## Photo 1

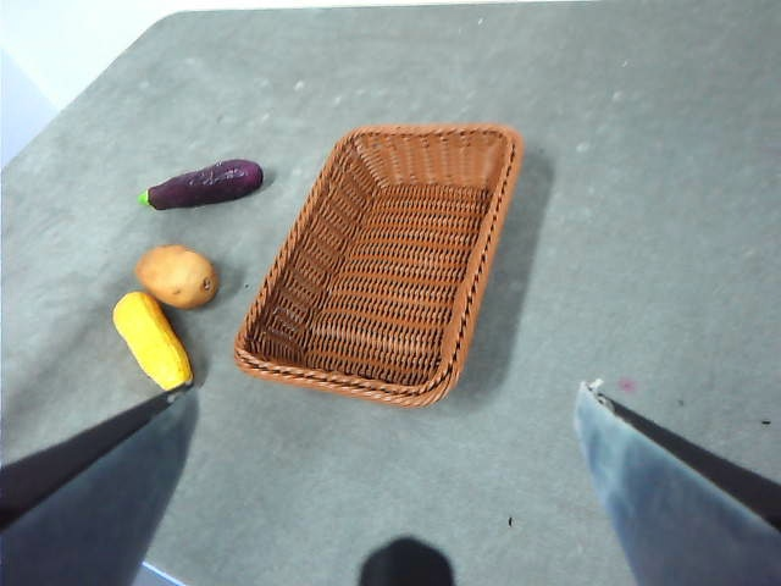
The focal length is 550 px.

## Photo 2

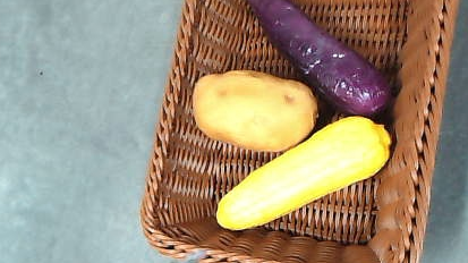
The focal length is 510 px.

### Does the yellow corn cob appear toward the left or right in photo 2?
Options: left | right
right

